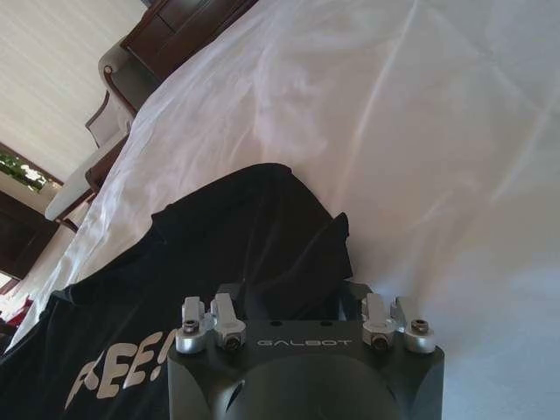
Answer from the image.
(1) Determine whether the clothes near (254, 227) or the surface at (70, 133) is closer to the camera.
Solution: The clothes near (254, 227) is the nearer one.
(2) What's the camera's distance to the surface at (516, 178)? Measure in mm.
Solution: I'd say 201 mm.
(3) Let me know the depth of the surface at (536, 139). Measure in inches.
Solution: I'd estimate 8.4 in.
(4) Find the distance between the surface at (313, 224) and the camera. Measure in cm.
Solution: Somewhere near 29.1 cm.
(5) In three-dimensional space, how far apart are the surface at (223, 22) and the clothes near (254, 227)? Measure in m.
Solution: Close to 2.632 m.
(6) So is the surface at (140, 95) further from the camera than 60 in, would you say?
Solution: yes
